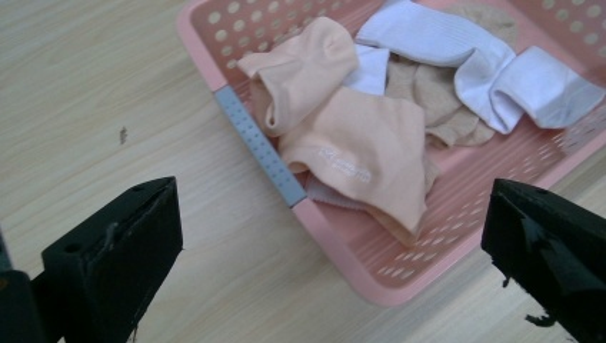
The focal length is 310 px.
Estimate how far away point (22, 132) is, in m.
0.263
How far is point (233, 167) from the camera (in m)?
0.250
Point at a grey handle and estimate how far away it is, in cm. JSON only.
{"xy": [260, 147], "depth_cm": 16.4}
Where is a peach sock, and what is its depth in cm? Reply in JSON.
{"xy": [365, 152], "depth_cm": 20.9}
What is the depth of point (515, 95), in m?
0.241
